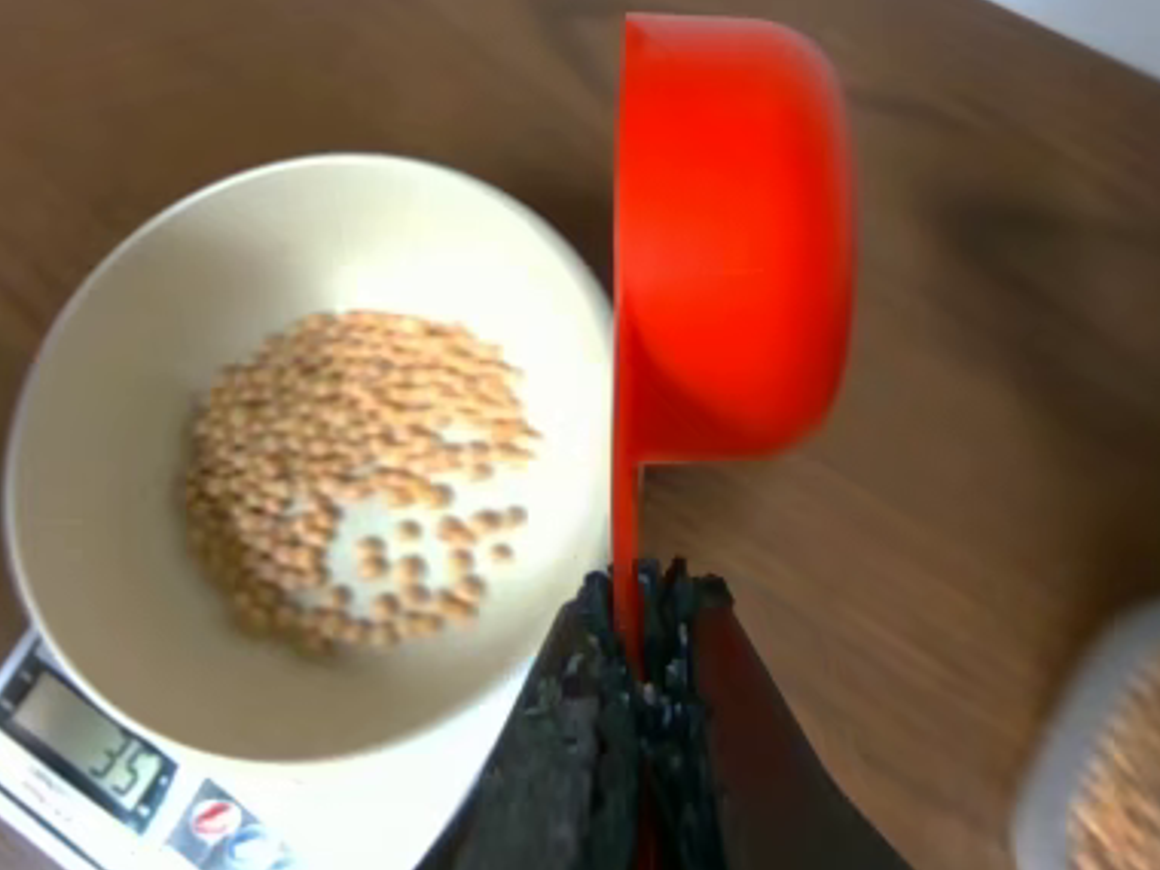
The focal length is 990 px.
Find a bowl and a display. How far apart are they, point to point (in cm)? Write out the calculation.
Bowl: at (337, 233), depth ≈ 30.9 cm
Display: at (71, 728), depth ≈ 31.7 cm
Gap in the image plane ≈ 18.2 cm
Depth gap = 31.7 − 30.9 = 0.8 cm
Total distance = √(gap in the image plane² + depth gap²) = √(18.2² + 0.8²) = 18.2 cm
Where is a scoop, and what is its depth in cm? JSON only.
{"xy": [731, 163], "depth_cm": 9.7}
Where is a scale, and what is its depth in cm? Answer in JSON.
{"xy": [108, 798], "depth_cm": 31.1}
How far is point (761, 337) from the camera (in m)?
0.097
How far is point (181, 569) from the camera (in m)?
0.300
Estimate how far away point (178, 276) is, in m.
0.297
